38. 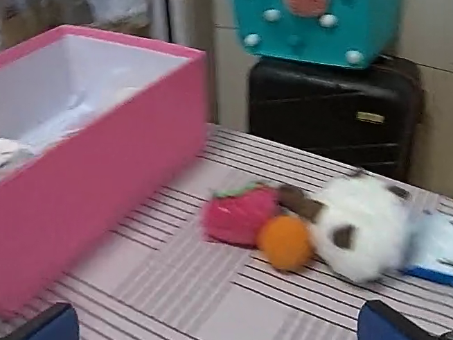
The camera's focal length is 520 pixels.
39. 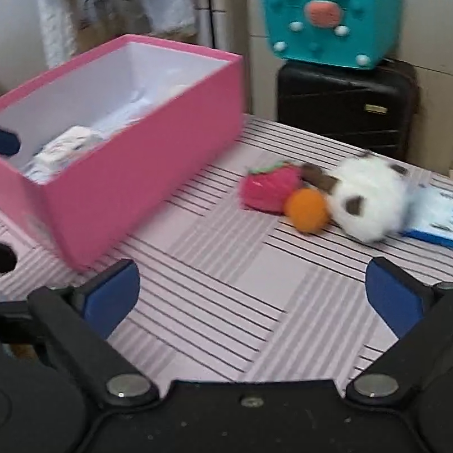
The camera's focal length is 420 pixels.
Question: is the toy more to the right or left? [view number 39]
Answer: right

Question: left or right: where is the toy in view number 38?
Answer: right

